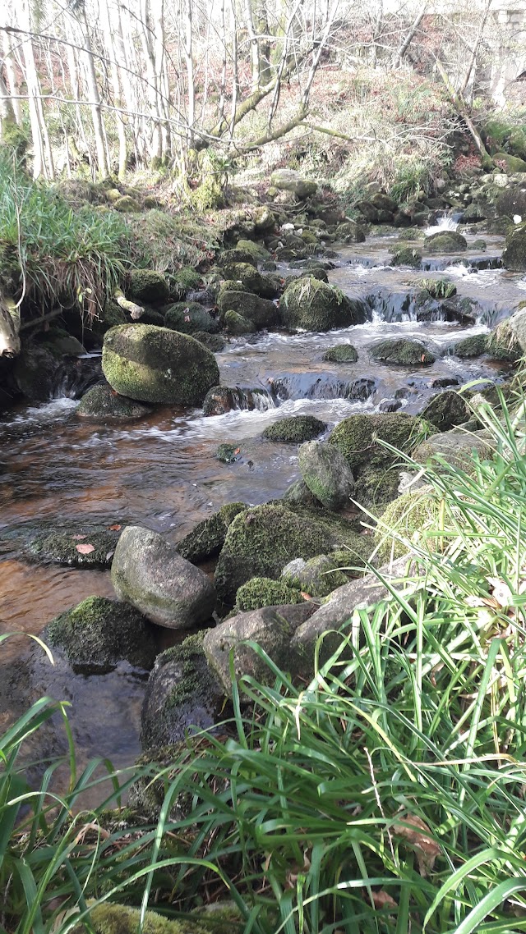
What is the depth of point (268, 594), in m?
2.979
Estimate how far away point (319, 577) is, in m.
3.080
